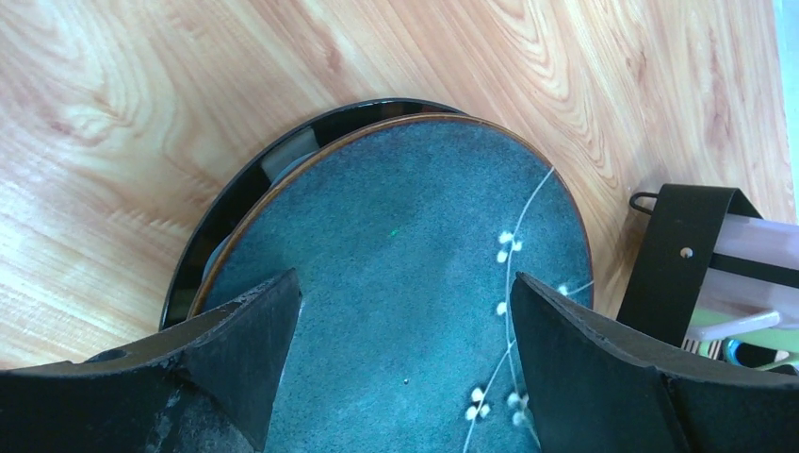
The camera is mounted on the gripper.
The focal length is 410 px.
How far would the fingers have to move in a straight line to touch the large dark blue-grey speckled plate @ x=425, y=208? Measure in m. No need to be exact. Approx. 0.04 metres.
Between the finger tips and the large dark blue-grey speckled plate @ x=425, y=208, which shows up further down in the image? The finger tips.
